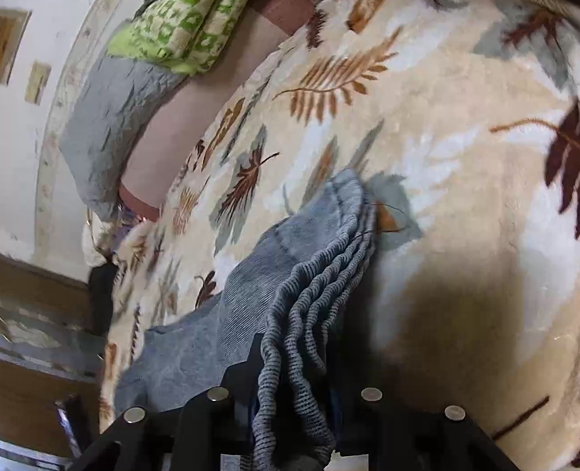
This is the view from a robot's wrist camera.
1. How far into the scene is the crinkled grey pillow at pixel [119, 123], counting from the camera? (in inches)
23.4 in from the camera.
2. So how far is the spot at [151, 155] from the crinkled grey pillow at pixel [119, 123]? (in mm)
It comes to 140 mm.
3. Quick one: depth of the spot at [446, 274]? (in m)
Close to 0.115 m.
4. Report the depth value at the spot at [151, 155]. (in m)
Looks like 0.693 m.
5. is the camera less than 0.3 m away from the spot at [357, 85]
yes
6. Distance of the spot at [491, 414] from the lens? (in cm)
It's 7.3 cm away.
